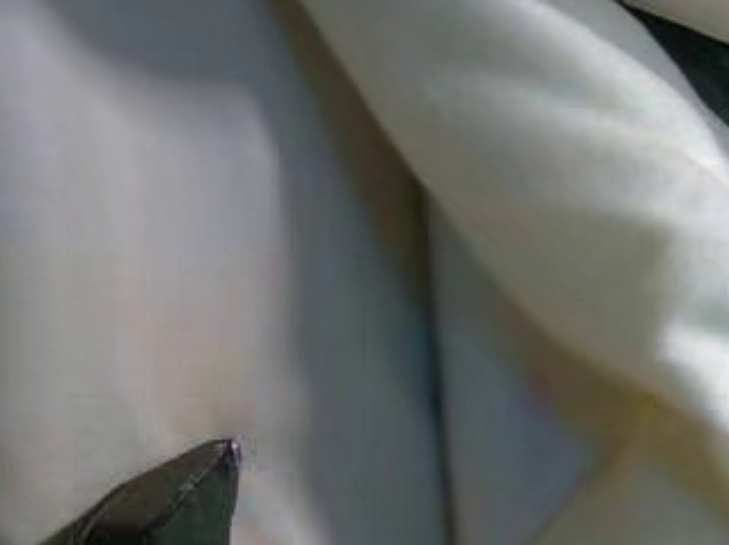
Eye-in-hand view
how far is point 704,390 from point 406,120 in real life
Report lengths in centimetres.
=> 4.0 centimetres
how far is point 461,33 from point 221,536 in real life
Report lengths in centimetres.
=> 5.9 centimetres
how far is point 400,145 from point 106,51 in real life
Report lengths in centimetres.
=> 3.1 centimetres
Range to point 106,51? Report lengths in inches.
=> 3.9 inches
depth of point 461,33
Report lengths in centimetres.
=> 9.5 centimetres
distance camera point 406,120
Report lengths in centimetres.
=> 9.9 centimetres
